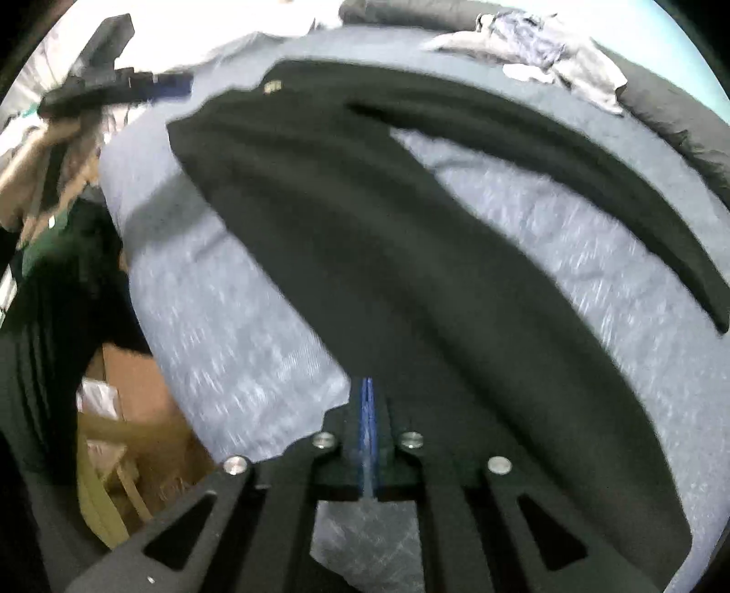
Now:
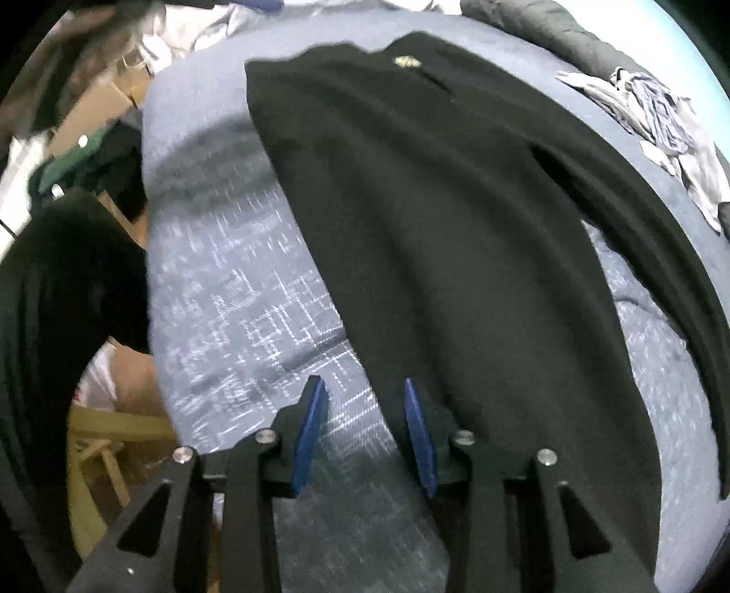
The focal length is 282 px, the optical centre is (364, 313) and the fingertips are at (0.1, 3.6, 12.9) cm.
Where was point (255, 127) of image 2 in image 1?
[185, 172]
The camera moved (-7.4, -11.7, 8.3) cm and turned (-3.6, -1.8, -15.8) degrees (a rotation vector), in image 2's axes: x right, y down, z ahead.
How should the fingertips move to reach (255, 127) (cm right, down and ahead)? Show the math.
Same point in image 1: (185, 172)
Lens distortion: too large to triangulate
Depth ~ 21.0 cm
Right of the camera ~ -10.4 cm
Down from the camera ~ -17.7 cm
Offset = (right, down, depth) - fingertips = (-10.4, -17.7, 21.0) - (0.1, 3.6, 12.9) = (-10.5, -21.3, 8.1) cm
Between the fingers? no
